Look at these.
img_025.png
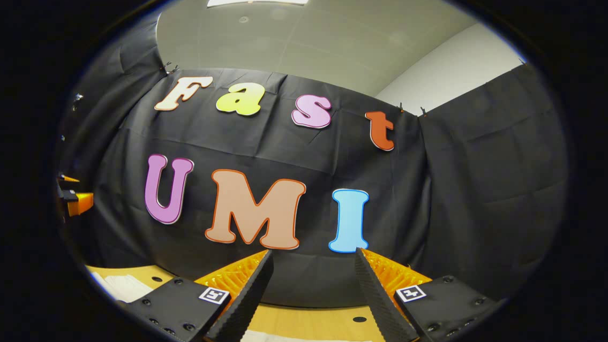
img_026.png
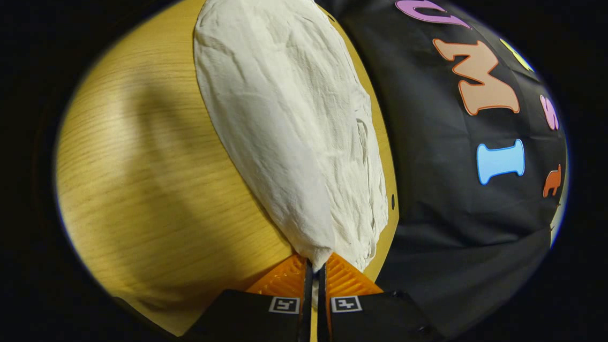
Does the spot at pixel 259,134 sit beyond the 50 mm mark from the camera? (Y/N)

Y

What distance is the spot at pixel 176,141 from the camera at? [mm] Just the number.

72

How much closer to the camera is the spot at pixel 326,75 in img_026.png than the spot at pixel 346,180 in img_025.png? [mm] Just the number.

572

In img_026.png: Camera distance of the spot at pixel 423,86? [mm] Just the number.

458

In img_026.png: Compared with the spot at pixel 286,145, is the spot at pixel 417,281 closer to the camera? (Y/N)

N

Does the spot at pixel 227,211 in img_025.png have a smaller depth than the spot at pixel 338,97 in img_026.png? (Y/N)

N

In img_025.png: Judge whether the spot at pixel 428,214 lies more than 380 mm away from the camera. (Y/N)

Y

